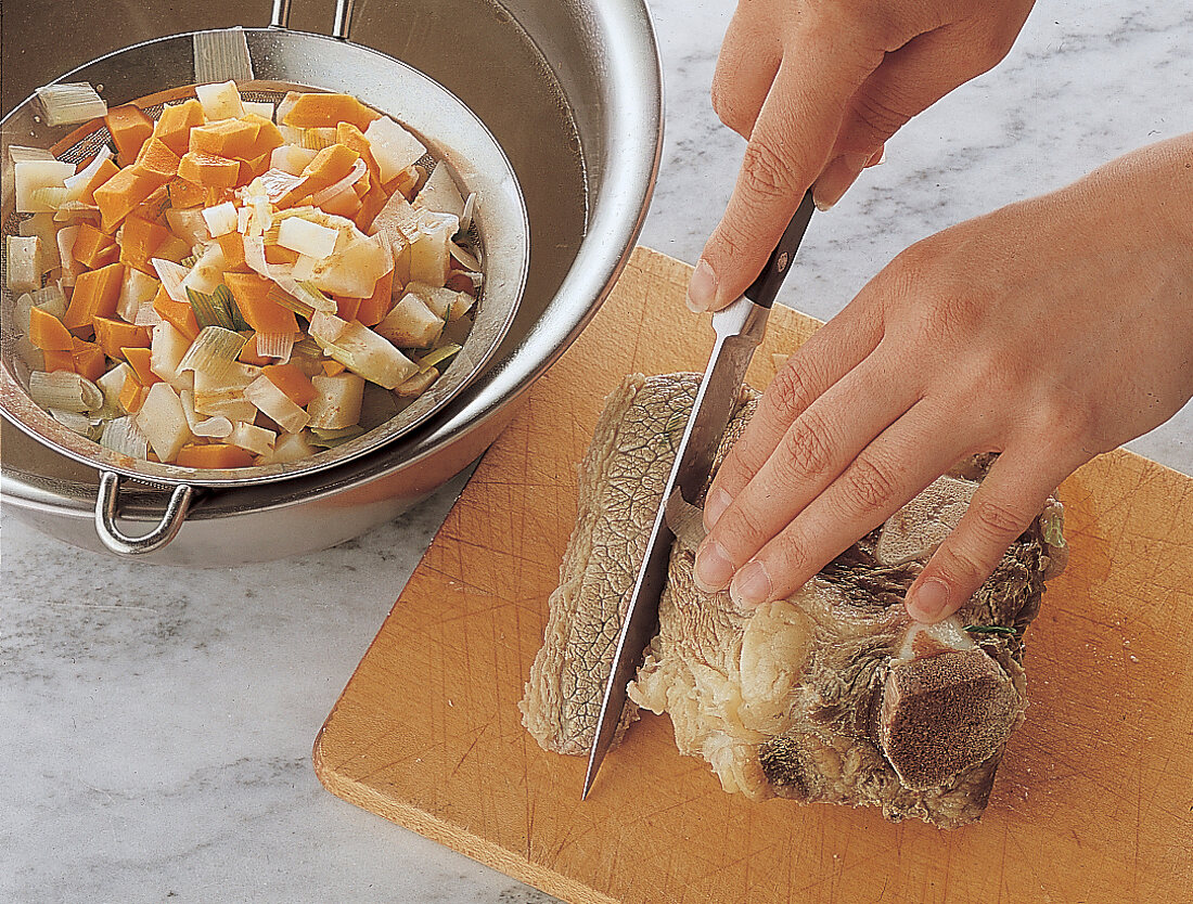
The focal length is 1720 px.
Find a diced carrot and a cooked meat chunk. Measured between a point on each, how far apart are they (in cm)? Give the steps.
Diced carrot: pixel (329, 111), depth ≈ 63.5 cm
Cooked meat chunk: pixel (794, 651), depth ≈ 53.9 cm
Offset in the image plane ≈ 24.8 cm
Depth offset = 63.5 − 53.9 = 9.6 cm
Straight-line distance = √(offset in the image plane² + depth offset²) = √(24.8² + 9.6²) = 26.6 cm
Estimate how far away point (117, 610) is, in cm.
62.1
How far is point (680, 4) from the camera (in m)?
0.802
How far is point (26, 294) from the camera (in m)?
0.606
